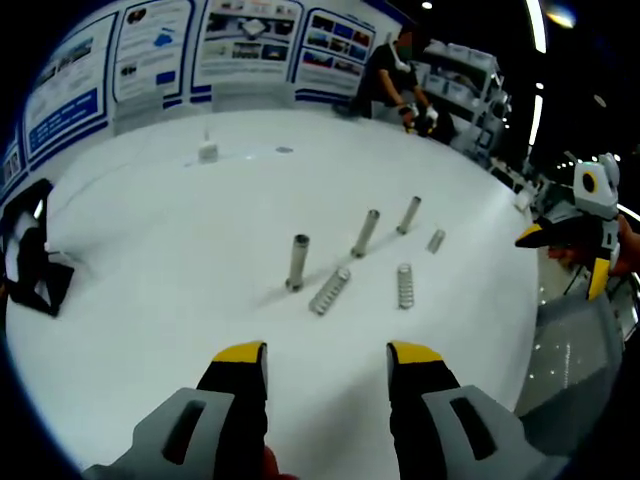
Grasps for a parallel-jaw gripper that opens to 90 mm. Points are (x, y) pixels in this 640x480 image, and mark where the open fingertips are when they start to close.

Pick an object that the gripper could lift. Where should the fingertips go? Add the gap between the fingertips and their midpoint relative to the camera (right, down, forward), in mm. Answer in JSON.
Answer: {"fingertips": [[427, 232], [445, 250]], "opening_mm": 40, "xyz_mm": [169, -6, 289]}

